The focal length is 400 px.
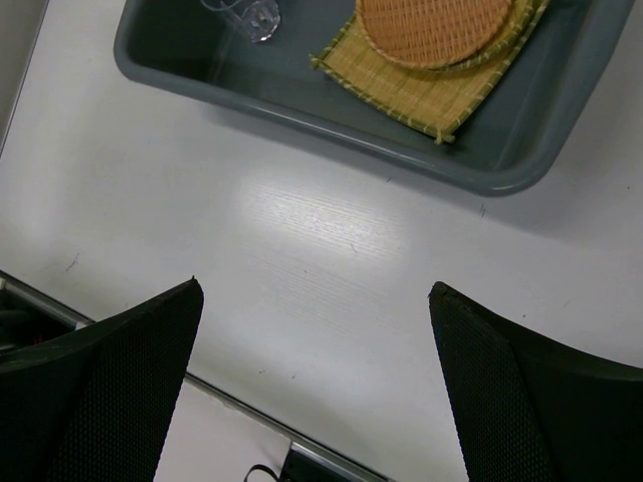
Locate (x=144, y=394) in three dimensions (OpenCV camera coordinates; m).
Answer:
(-0.049, 0.041, 0.103)

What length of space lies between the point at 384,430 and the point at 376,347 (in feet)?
0.320

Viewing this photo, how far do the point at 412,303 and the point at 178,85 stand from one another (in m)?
0.370

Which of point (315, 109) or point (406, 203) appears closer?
point (406, 203)

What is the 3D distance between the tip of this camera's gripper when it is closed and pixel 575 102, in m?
0.288

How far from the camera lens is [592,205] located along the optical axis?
42.2cm

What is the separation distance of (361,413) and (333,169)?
1.018 feet

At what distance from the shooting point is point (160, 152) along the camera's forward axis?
2.030 ft

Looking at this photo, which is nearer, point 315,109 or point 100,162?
point 315,109

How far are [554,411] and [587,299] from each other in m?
0.424

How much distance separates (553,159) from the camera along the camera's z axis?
0.316m

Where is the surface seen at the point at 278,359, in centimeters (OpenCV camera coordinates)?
(-6.9, 16.2, 52.4)

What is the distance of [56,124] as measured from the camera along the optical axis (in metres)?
0.703

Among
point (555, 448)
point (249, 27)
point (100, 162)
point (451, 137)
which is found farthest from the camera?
point (100, 162)

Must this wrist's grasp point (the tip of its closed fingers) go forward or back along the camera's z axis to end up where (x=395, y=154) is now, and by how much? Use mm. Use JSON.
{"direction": "forward", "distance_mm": 198}

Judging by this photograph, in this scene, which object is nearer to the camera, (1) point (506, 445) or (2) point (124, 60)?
(1) point (506, 445)

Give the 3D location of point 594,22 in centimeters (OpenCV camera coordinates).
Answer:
(21.1, -17.3, 31.2)

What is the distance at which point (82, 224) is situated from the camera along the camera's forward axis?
0.661 metres

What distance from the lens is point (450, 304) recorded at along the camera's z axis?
0.402 ft

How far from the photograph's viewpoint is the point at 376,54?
50.3 centimetres

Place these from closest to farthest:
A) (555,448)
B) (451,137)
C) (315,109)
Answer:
(555,448) → (451,137) → (315,109)

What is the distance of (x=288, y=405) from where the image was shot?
0.514 meters

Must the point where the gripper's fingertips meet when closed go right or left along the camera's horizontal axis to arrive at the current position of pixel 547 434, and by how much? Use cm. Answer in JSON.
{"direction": "right", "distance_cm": 4.3}

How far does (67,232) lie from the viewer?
2.200 feet

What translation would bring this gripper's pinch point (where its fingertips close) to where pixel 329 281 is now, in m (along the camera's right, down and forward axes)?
(0.004, 0.037, 0.361)

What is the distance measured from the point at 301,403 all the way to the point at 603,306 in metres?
0.367

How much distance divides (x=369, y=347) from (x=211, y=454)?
0.271 meters
